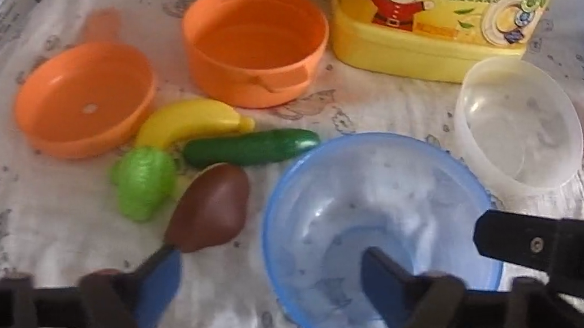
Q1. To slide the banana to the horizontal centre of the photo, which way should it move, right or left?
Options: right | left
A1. right

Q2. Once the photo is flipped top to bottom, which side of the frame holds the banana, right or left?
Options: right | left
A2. left

